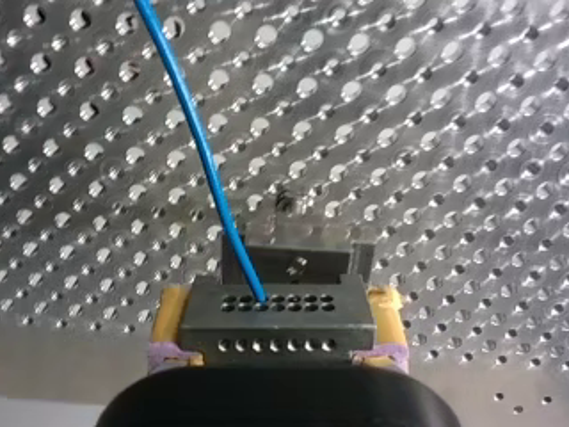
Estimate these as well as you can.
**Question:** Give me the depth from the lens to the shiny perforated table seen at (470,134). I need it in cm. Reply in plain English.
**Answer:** In this image, the depth of the shiny perforated table seen at (470,134) is roughly 24.9 cm.

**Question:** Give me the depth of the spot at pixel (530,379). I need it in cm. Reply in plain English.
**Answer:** In this image, the depth of the spot at pixel (530,379) is roughly 32.1 cm.

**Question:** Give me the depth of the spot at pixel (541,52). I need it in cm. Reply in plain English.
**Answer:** In this image, the depth of the spot at pixel (541,52) is roughly 23.1 cm.

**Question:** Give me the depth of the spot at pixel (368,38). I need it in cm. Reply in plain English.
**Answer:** In this image, the depth of the spot at pixel (368,38) is roughly 23.0 cm.

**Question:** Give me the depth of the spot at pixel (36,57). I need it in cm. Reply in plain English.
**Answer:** In this image, the depth of the spot at pixel (36,57) is roughly 24.0 cm.

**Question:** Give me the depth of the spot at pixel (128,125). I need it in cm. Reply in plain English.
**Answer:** In this image, the depth of the spot at pixel (128,125) is roughly 25.1 cm.

